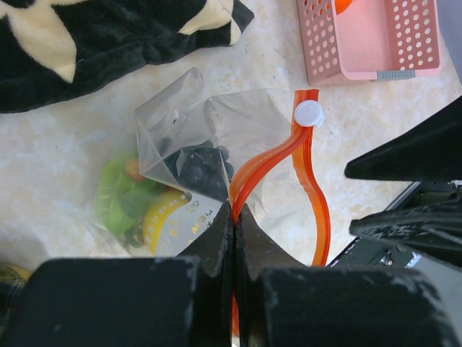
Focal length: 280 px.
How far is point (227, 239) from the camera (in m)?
0.10
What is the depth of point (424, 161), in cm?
16.7
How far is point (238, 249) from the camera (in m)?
0.09
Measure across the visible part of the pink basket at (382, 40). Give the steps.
True span ≈ 21.5 cm
Edges: (303, 42), (438, 34)
Span in the image = √((438 − 303)² + (42 − 34)²) = 135 px
